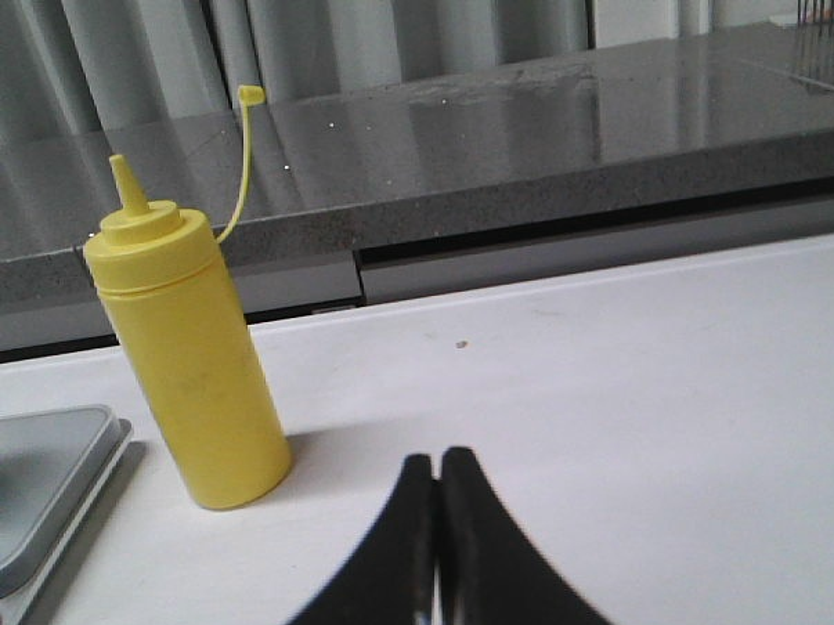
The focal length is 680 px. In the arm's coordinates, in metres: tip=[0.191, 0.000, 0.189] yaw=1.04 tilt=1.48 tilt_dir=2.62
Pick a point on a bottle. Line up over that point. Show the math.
Bottle: pixel (168, 293)
Where the gripper would land: below the image
Error right in the image ≈ -0.136 m
Error up in the image ≈ 0.203 m
Image right, in the arm's axes = (cos(yaw), sin(yaw)) = (cos(1.04), sin(1.04)) = (0.506, 0.862)
Image up, in the arm's axes = (-sin(yaw), cos(yaw)) = (-0.862, 0.506)
Move = error right × image right + error up × image up = -0.136 × (0.506, 0.862) + 0.203 × (-0.862, 0.506) = (-0.244, -0.015) m
Target = tip + move = (0.191, 0.000) + (-0.244, -0.015) = (-0.053, -0.015) m
Distance to move = √((-0.244)² + (-0.015)²) = 0.244 m
Lined up to begin with (within 0.02 m)? 0.244 ≥ 0.02, so no
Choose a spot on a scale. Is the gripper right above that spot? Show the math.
Scale: pixel (60, 455)
Where the gripper would land: below the image
Error right in the image ≈ -0.254 m
Error up in the image ≈ 0.242 m
Image right, in the arm's axes = (cos(yaw), sin(yaw)) = (cos(1.04), sin(1.04)) = (0.506, 0.862)
Image up, in the arm's axes = (-sin(yaw), cos(yaw)) = (-0.862, 0.506)
Move = error right × image right + error up × image up = -0.254 × (0.506, 0.862) + 0.242 × (-0.862, 0.506) = (-0.337, -0.096) m
Target = tip + move = (0.191, 0.000) + (-0.337, -0.096) = (-0.146, -0.096) m
Distance to move = √((-0.337)² + (-0.096)²) = 0.350 m
Lined up (within 0.02 m)? 0.350 ≥ 0.02, so no
